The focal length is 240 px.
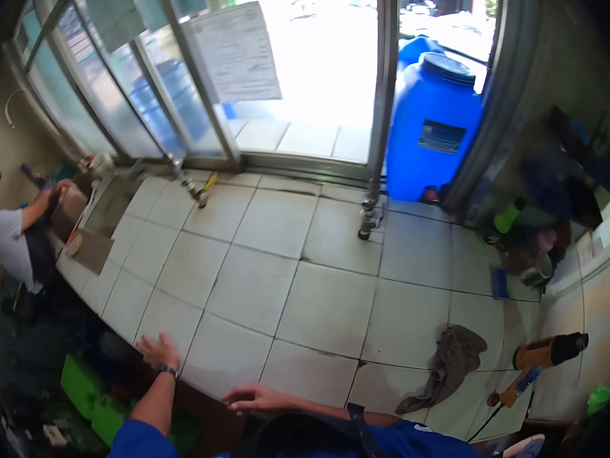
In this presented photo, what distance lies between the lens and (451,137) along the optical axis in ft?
1.31

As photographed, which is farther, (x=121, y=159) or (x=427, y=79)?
(x=121, y=159)

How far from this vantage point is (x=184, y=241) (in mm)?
658

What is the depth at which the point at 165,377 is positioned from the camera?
0.37 m

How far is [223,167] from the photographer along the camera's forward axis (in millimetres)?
758

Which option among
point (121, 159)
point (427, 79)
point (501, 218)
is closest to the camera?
point (427, 79)

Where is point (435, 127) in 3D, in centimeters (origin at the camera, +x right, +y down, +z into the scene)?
(26.9, -20.4, 39.0)

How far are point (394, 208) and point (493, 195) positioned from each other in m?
0.29

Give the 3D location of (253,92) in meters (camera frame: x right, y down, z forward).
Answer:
(-0.128, -0.352, 0.520)

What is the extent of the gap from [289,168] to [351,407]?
2.289ft

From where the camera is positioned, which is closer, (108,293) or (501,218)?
(501,218)

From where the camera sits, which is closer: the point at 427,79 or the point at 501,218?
the point at 427,79

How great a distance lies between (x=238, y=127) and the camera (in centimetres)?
196.6

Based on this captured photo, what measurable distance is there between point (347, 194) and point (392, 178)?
14.2 centimetres

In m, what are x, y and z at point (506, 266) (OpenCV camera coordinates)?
(0.597, 0.111, 0.490)

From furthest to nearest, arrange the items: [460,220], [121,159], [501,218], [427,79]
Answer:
[121,159]
[460,220]
[501,218]
[427,79]

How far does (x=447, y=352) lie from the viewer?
1.314ft

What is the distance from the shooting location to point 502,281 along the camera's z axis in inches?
18.65

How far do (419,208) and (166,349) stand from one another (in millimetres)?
796

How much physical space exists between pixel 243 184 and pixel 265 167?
106 mm

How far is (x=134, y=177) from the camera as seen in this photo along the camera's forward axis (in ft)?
2.81

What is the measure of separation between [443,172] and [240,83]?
0.56m

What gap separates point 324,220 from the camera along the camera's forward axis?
636mm
